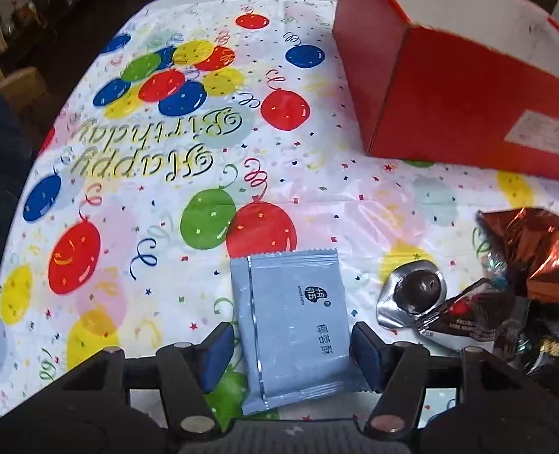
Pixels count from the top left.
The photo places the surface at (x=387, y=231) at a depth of 19.4 cm.
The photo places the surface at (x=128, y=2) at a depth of 214.4 cm.
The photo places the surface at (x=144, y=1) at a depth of 211.1 cm.
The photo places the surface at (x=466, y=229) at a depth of 19.6 cm.
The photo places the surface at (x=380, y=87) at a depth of 18.4 cm.
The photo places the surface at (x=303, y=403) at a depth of 14.1 cm.
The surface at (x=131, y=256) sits 18.5 cm from the camera.
